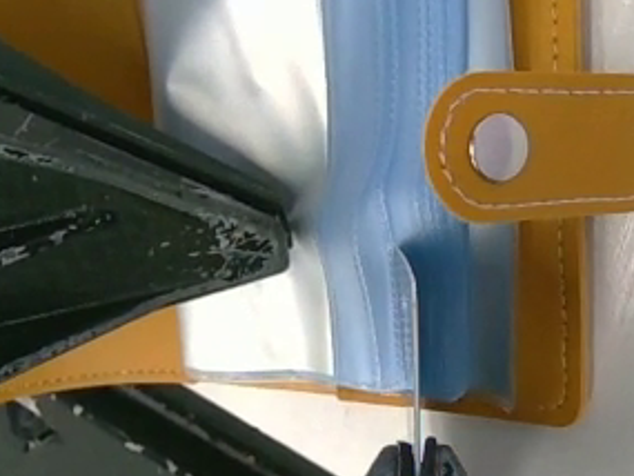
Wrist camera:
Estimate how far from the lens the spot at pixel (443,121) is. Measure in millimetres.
127

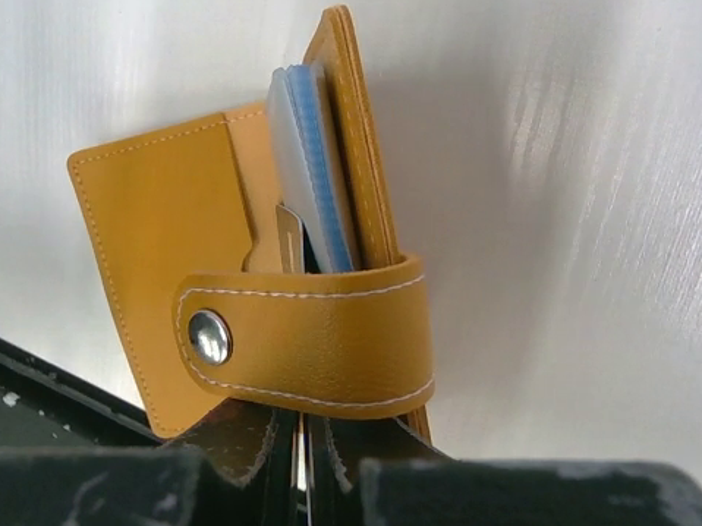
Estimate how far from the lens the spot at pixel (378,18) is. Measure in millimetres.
150

